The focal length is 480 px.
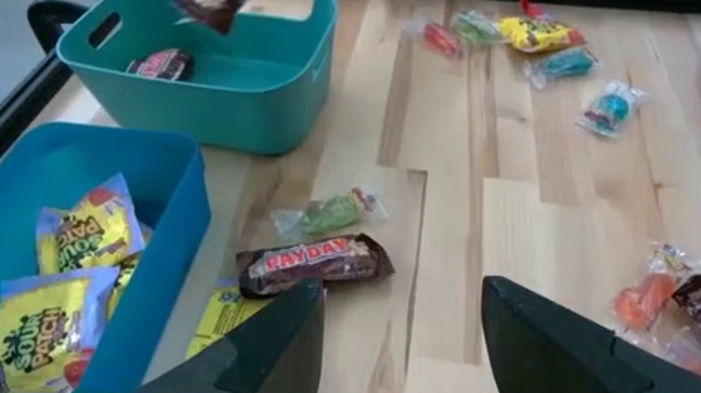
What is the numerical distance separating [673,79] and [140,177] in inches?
18.95

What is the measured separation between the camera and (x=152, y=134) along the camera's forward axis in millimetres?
328

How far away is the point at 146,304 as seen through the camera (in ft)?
0.90

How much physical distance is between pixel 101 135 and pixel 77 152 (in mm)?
28

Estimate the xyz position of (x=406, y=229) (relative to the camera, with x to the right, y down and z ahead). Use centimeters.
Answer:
(4.1, 2.4, 35.0)

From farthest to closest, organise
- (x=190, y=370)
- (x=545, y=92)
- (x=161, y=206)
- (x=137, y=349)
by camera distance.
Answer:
(x=545, y=92)
(x=161, y=206)
(x=137, y=349)
(x=190, y=370)

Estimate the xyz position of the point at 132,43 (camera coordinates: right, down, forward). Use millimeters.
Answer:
(-199, -140, 447)

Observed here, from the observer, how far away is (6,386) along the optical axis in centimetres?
27.5

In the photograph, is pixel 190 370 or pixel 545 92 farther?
pixel 545 92

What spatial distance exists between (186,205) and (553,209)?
26.1 cm

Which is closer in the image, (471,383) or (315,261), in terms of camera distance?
(471,383)

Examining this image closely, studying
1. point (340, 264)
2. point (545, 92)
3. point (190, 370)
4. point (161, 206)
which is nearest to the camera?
point (190, 370)

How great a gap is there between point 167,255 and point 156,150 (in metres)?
0.09

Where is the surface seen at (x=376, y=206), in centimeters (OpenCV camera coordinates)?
(2.0, 0.8, 36.4)

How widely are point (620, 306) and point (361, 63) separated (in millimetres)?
316

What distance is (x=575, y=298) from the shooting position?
309 mm

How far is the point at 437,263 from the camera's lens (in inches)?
13.01

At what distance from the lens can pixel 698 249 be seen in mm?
329

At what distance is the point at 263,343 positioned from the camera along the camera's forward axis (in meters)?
0.07

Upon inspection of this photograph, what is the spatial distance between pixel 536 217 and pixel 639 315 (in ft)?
0.31

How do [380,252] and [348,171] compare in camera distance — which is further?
[348,171]

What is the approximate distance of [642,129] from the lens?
0.41m

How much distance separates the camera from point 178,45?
1.576 ft
